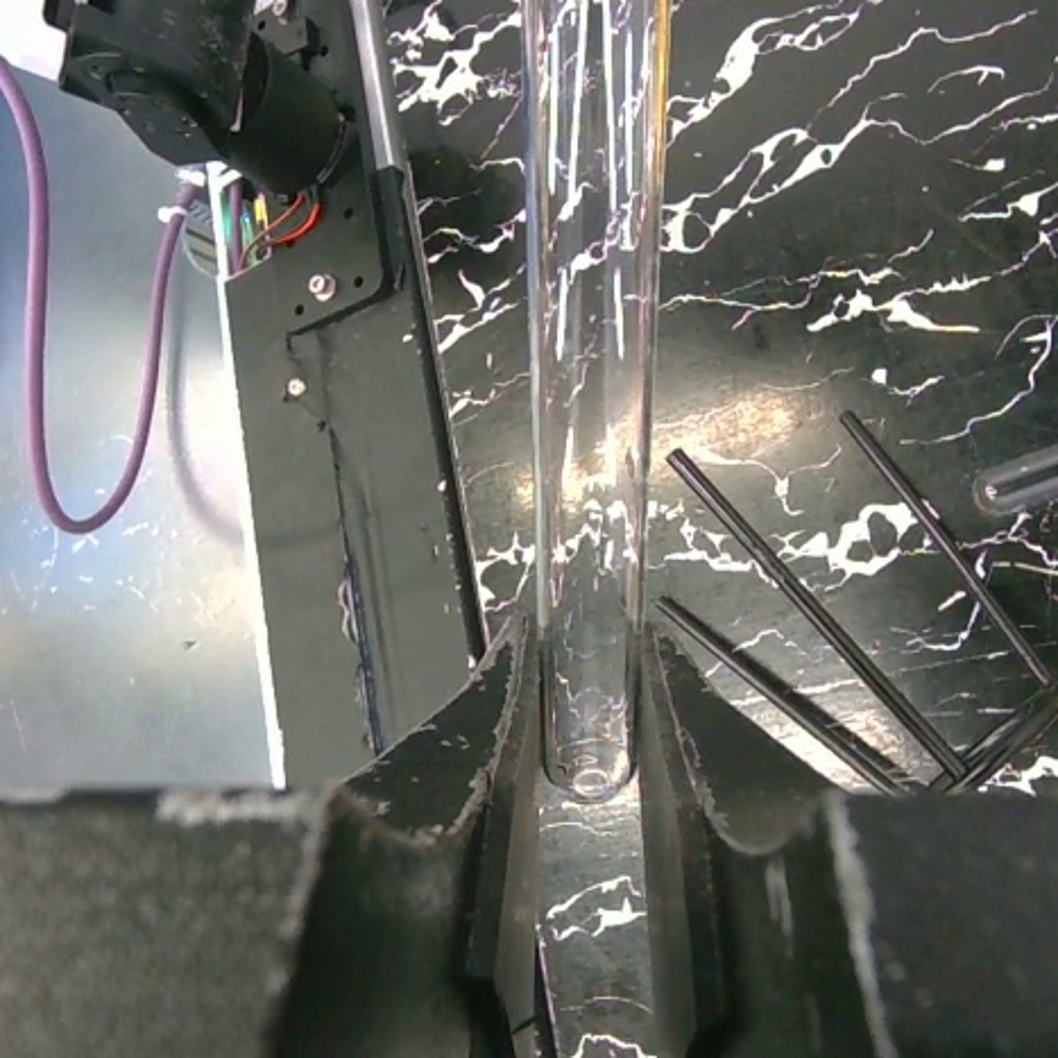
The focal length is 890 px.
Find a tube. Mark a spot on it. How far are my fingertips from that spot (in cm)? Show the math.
Where the fingertips would meet: at (591, 639), depth ≈ 14.9 cm
Tube: at (596, 26), depth ≈ 8.8 cm
Forward = object depth - fingertip depth = 8.8 - 14.9 = -6.1 cm
Right of the fingertips ≈ 0.1 cm
Down from the fingertips ≈ -6.9 cm
Total distance = √(forward² + right² + down²) = √((-6.1)² + 0.1² + (-6.9)²) = 9.2 cm
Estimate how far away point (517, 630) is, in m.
0.133
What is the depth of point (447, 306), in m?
0.440
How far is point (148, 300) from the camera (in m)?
0.531
